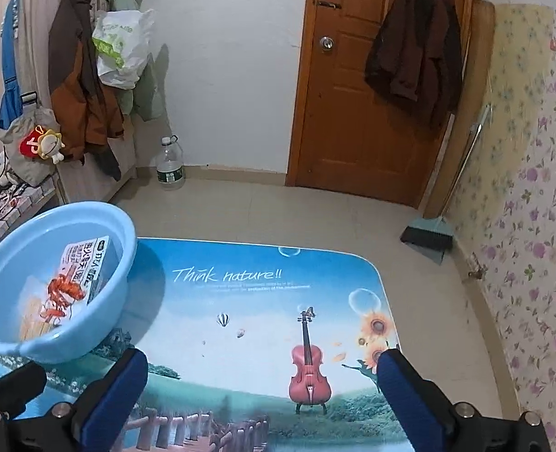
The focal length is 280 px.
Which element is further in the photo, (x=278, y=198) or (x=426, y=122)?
(x=278, y=198)

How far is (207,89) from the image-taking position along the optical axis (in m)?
1.414

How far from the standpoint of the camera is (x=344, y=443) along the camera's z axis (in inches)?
8.24

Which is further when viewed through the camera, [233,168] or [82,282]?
[233,168]

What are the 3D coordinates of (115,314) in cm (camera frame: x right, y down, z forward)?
(-19.3, 9.9, 28.0)

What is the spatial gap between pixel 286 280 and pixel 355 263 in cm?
12.4

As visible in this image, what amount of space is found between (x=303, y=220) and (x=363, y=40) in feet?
3.438

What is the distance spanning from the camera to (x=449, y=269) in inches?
50.68

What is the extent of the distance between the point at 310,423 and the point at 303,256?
0.839 ft

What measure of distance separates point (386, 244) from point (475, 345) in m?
0.691

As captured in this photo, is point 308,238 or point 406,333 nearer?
point 406,333

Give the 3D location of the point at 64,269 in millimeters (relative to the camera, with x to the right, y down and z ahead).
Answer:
(-264, 43, 271)

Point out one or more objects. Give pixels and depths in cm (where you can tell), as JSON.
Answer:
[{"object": "basin", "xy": [115, 284], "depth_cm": 23.0}, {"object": "water bottle", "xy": [171, 165]}, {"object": "printed tabletop", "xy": [238, 284], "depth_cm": 37.4}, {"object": "door", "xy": [353, 92], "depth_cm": 136.9}]

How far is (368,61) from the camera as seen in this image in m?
1.230

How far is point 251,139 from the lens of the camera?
1.599m

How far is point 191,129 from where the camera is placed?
1.562 metres

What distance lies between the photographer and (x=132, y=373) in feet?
0.270

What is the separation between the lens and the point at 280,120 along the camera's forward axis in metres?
1.524
